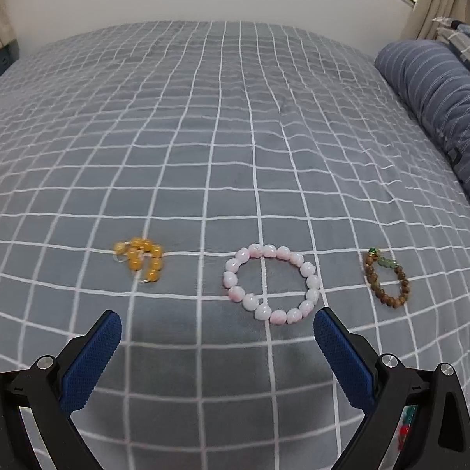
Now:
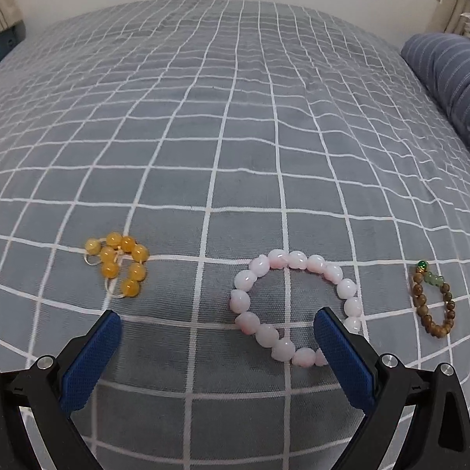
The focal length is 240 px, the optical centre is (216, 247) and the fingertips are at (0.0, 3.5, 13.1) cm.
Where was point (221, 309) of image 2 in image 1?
[218, 286]
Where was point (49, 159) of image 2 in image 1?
[70, 180]
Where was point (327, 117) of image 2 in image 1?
[297, 138]
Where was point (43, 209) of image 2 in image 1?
[72, 221]
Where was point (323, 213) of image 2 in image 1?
[290, 217]
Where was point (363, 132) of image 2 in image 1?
[329, 147]
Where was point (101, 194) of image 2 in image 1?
[121, 209]
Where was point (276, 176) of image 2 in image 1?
[253, 192]
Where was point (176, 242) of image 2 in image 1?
[183, 242]
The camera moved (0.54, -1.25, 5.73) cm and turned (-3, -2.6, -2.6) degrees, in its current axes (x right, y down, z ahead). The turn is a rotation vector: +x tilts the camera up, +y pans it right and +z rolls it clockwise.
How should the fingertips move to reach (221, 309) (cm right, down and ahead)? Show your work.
Match in image 1: (218, 286)
Lens distortion: small
Corrected for the turn = (218, 286) rotated by (3, 2.6, 2.6) degrees = (227, 274)
Disparity in y = 274 - 309 = -35 px
Pixels from centre = 274 - 247 = 27 px
Depth = (focal length * move down - pixels from centre * move ahead) / disparity = (240 * (-1.25) - 27 * 5.73) / (-35) = (-300 - 154.71) / (-35) = -454.71 / (-35) = 13.0 cm
Right of the camera = (x - centre x) * depth / focal length = (221 - 216) * 13.0 / 240 = 0.3 cm
Down from the camera = (y - centre y) * depth / focal length = (309 - 247) * 13.0 / 240 = 3.4 cm
From the fingertips = (right, down, depth) - fingertips = (0.3, 3.4, 13.0) - (0.0, 3.5, 13.1) = (0.3, -0.1, -0.1) cm
Between the fingers? yes
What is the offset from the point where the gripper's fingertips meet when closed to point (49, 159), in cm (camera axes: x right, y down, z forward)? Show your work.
Match in image 1: (70, 180)
Lens distortion: too large to triangulate
Depth ~ 17.6 cm
Right of the camera ~ -15.9 cm
Down from the camera ~ -8.4 cm
From the fingertips = (right, down, depth) - fingertips = (-15.9, -8.4, 17.6) - (0.0, 3.5, 13.1) = (-15.9, -11.9, 4.5) cm
Between the fingers? no
